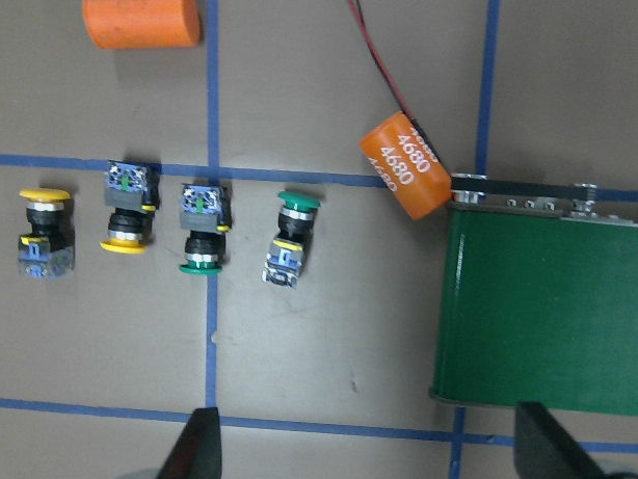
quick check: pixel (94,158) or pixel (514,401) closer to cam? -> pixel (514,401)
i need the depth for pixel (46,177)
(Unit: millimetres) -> 448
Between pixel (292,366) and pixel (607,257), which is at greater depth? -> pixel (292,366)
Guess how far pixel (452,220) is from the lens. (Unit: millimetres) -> 368
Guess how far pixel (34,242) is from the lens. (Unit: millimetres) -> 421
